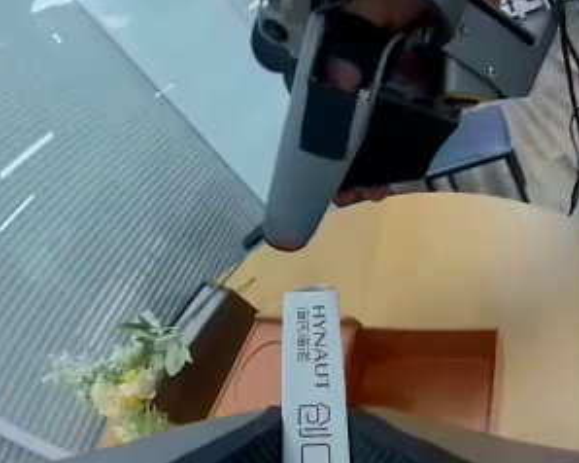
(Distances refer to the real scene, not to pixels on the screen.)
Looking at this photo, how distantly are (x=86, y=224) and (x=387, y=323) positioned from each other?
77.1 cm

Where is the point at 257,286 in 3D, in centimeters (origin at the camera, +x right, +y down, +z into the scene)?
(-6.2, 10.5, 54.9)

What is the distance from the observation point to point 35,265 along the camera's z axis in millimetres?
578

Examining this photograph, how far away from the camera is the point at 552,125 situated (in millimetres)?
1190

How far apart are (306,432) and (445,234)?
1.085 ft

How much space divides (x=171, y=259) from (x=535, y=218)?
2.862ft

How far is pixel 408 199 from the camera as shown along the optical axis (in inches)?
17.60

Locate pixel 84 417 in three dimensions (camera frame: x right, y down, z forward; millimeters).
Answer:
(-497, 432, 540)

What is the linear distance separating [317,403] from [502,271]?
0.890 feet

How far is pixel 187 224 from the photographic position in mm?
939

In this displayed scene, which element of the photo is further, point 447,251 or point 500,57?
point 447,251

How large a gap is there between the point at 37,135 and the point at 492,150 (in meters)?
1.367

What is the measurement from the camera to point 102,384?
0.298m

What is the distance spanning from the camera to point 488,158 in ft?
2.791

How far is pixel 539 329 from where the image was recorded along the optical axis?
19.7cm

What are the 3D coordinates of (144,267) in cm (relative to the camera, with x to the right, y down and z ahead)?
(-41.7, 9.8, 79.3)

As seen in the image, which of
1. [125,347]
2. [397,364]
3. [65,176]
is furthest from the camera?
[65,176]

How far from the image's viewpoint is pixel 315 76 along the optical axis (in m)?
0.107

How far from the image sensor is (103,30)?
0.860 m

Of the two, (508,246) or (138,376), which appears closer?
(508,246)

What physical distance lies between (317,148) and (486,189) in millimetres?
1406

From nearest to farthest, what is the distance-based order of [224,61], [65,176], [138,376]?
[138,376], [65,176], [224,61]

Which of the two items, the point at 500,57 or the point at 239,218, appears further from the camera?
the point at 239,218
